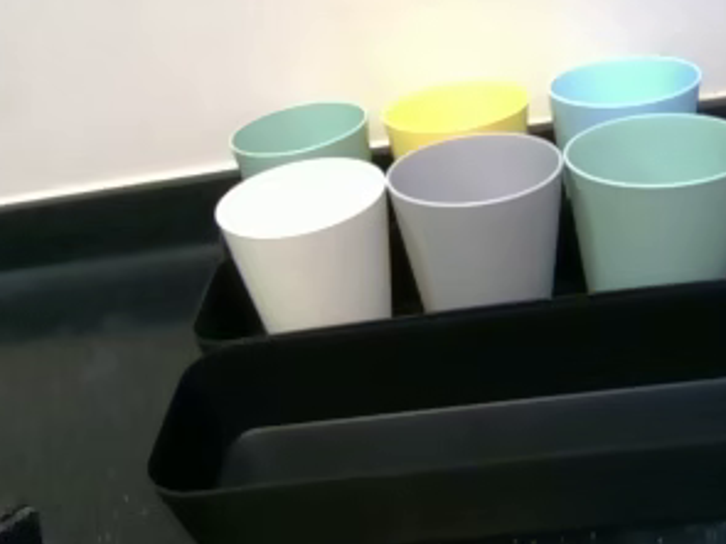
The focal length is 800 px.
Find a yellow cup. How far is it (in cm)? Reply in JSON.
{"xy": [451, 99], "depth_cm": 43.9}
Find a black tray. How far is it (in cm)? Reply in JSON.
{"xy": [697, 402], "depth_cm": 32.4}
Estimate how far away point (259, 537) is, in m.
0.285
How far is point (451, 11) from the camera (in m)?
0.446
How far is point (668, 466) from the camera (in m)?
0.257
